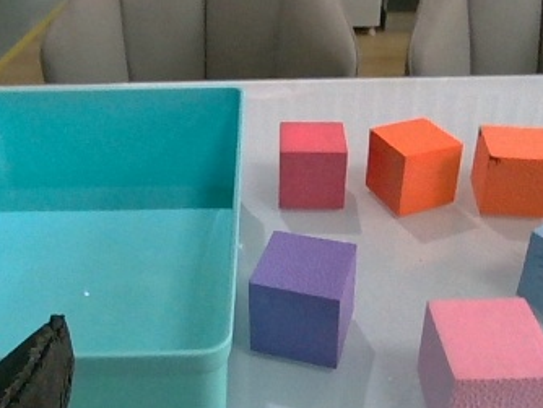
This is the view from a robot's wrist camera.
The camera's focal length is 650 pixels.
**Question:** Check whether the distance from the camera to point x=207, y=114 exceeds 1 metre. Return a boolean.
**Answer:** false

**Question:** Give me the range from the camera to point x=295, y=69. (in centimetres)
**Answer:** Looks like 99.1 centimetres.

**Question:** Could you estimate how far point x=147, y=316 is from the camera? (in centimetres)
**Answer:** It's 47.1 centimetres away.

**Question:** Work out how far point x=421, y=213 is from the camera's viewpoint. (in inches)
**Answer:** It's 23.2 inches away.

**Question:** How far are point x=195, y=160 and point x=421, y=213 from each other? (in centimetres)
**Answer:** approx 21.2 centimetres

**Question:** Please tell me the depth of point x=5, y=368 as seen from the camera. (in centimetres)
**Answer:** That's 8.6 centimetres.

